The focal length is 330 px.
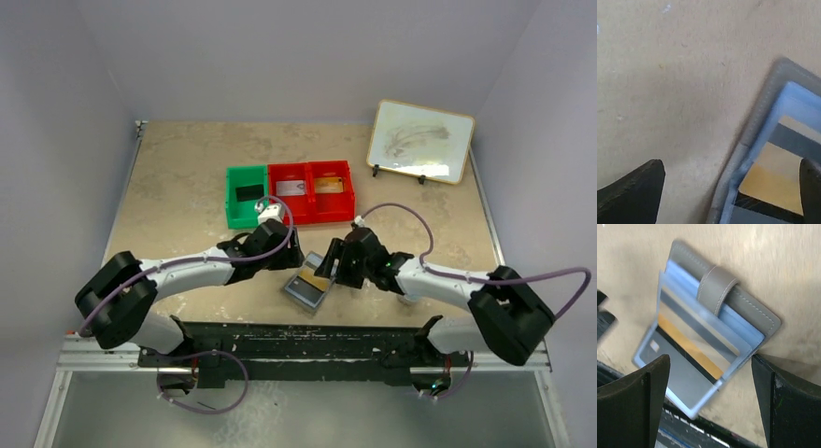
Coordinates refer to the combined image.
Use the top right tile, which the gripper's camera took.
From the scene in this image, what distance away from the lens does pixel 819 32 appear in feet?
0.66

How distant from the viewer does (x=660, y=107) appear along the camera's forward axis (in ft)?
0.59

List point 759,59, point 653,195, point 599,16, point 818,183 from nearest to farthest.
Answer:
point 818,183
point 653,195
point 599,16
point 759,59

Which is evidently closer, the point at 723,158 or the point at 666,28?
the point at 666,28

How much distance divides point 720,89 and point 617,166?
2.75 inches

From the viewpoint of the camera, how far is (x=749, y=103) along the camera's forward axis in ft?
0.64

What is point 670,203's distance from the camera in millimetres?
191

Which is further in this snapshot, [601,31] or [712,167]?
[712,167]

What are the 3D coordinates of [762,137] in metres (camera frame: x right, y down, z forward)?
(0.032, 0.015, 0.191)

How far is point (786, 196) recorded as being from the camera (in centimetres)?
20.0

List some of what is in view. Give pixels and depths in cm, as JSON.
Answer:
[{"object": "card holder", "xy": [812, 80], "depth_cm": 20.6}]

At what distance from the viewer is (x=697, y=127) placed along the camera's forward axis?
188mm

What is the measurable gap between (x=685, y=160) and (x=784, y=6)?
0.11 metres

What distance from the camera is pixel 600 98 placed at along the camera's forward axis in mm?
170

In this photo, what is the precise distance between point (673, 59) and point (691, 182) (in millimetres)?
72

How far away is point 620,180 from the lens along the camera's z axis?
11.8cm

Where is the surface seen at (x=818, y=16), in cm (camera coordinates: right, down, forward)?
(7.0, -6.1, 19.9)
